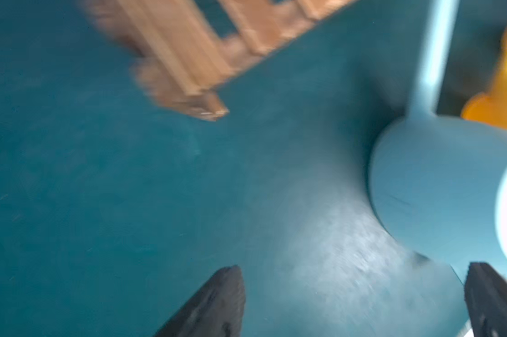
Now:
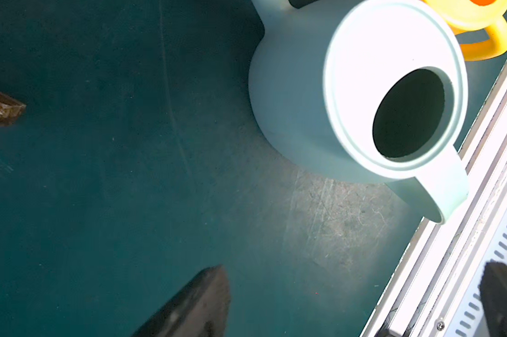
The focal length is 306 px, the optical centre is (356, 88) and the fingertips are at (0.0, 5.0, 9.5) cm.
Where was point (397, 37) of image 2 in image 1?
out of view
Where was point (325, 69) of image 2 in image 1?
[500, 185]
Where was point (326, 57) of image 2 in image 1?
[502, 177]
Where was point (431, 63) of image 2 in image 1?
out of view
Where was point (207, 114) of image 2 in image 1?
[337, 162]
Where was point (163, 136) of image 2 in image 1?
[300, 166]
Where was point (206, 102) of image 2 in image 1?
[339, 153]
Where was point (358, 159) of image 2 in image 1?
out of view
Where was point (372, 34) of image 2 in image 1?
out of view
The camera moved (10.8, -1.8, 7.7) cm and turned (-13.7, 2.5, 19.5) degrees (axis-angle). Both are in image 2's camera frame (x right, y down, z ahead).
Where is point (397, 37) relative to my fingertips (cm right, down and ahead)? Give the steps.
Same point in image 1: out of view, so can't triangulate
Depth by eye ≈ 16.0 cm
Right of the camera ≈ 2.1 cm
Down from the camera ≈ -2.5 cm
From the fingertips = (right, down, depth) - fingertips = (2.1, -2.5, 16.0) - (0.0, 5.0, 9.5) = (2.1, -7.5, 6.5) cm
If I closed now, would that point be between the fingertips? no
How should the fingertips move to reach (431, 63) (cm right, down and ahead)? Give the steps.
Same point in image 1: out of view, so can't triangulate
Depth by eye ≈ 16.9 cm
Right of the camera = (x - centre x) × depth / focal length = (431 - 356) × 16.9 / 306 = 4.1 cm
Down from the camera = (y - centre y) × depth / focal length = (63 - 88) × 16.9 / 306 = -1.4 cm
From the fingertips = (right, down, depth) - fingertips = (4.1, -1.4, 16.9) - (0.0, 5.0, 9.5) = (4.1, -6.4, 7.4) cm
If I closed now, would that point be between the fingertips? no
